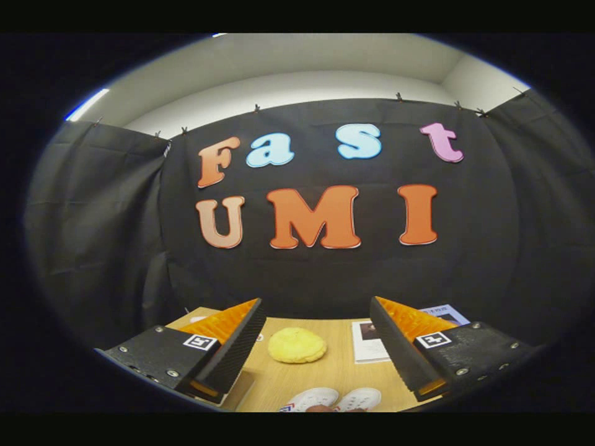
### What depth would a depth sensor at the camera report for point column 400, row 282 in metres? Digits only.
0.520

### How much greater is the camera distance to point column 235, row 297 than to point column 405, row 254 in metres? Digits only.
0.140

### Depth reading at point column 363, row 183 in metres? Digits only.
0.546

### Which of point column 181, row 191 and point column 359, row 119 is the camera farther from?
point column 181, row 191

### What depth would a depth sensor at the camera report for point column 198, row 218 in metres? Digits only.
0.691

